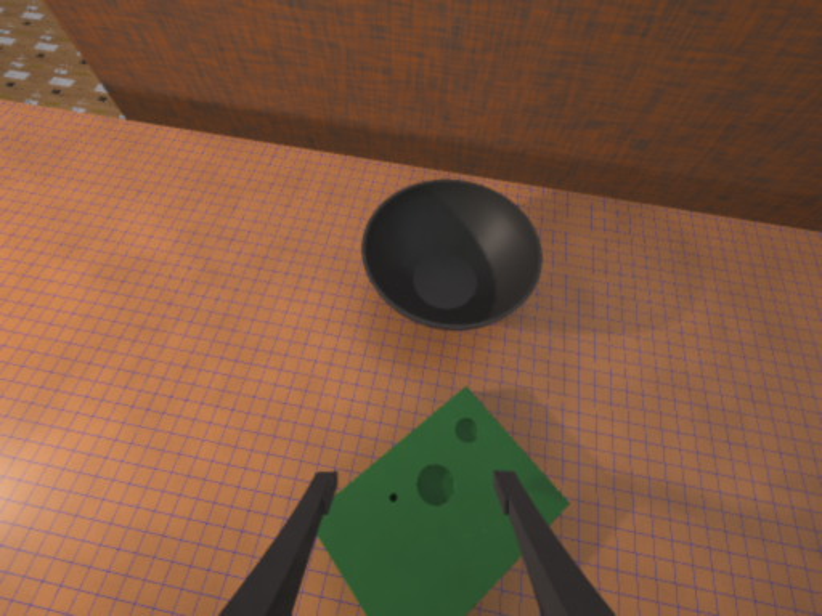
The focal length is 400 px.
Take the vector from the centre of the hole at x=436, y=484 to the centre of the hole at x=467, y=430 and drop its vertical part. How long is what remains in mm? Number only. 32
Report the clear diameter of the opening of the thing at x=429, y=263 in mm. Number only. 102
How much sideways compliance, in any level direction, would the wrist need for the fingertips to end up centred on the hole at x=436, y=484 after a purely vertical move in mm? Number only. 12
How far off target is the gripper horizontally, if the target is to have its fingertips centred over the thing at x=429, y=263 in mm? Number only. 129
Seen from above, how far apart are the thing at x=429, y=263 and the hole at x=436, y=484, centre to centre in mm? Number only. 128
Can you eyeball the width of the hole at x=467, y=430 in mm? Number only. 13
